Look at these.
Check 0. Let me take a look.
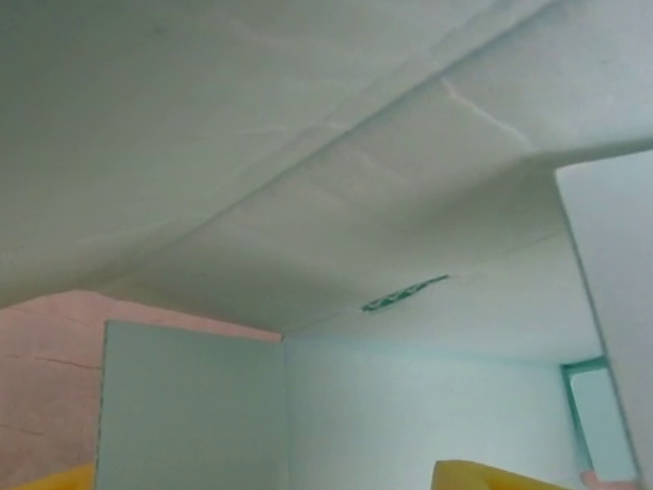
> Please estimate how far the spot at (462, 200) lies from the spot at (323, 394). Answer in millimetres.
61
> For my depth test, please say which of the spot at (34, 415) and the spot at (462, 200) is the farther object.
spot at (34, 415)
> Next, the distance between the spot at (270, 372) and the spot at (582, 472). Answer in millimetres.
155
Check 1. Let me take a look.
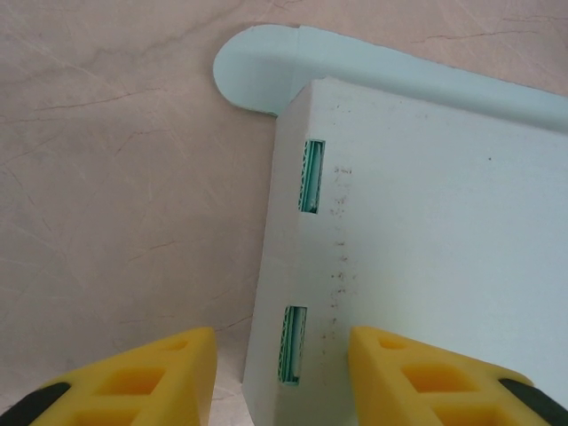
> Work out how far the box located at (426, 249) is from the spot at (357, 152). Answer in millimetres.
34
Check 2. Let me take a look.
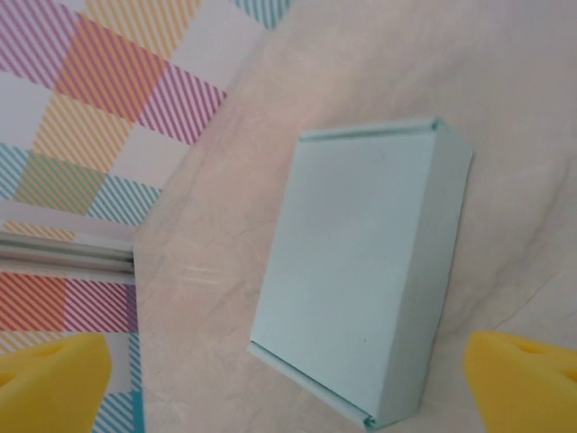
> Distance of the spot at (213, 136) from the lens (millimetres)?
436
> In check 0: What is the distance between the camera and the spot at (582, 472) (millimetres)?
210
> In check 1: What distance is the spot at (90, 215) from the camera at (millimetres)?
120
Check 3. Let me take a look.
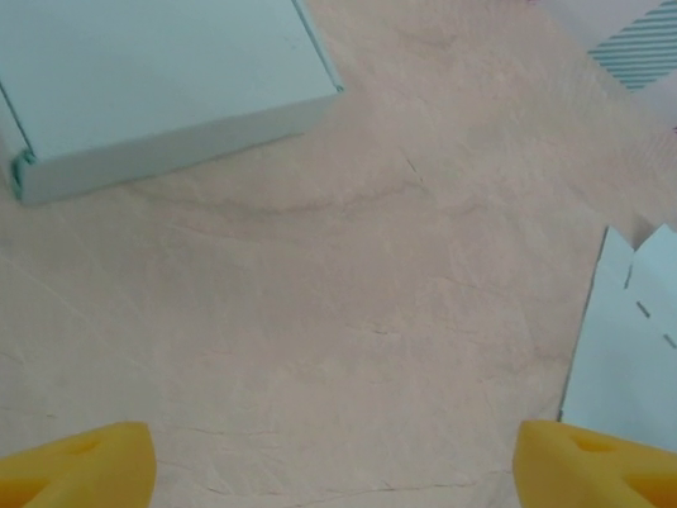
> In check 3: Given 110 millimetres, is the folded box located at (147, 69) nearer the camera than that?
nope
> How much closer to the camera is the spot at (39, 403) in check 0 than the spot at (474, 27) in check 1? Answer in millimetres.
52
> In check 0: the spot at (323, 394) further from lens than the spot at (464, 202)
yep
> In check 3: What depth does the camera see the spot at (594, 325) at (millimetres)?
391
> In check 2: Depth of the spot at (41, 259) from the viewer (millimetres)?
503
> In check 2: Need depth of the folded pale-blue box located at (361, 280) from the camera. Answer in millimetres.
185
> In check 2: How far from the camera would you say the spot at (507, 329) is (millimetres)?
167
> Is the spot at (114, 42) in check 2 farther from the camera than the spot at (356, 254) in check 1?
yep
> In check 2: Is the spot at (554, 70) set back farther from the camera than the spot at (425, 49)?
nope
